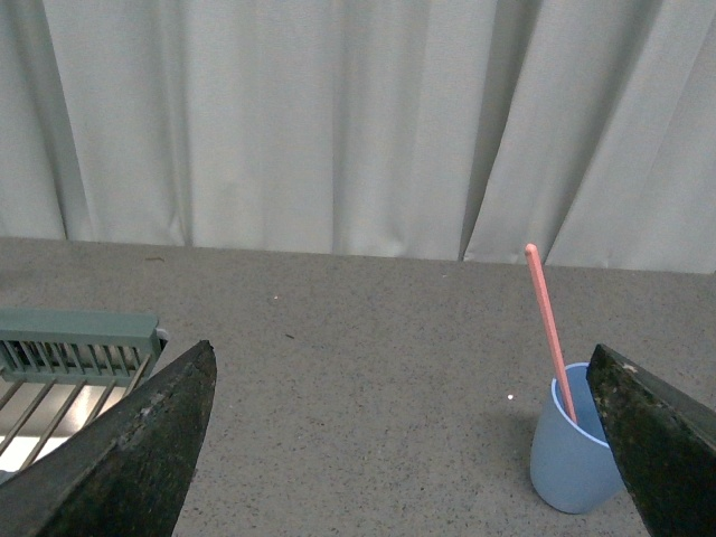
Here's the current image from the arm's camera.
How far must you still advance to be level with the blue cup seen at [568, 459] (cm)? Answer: About 12.9 cm, forward only.
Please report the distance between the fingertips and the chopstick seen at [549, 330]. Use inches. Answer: Something like 8.7 in.
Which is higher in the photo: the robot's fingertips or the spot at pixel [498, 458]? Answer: The robot's fingertips are higher in the photo.
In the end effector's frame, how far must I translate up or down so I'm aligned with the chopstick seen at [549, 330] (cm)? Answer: Shift 10.6 cm down.
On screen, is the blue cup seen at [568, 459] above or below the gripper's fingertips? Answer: The blue cup seen at [568, 459] appears below the gripper's fingertips in the image.
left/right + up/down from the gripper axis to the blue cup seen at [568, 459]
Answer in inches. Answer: Go 5.6 in to the right and 7.9 in down.
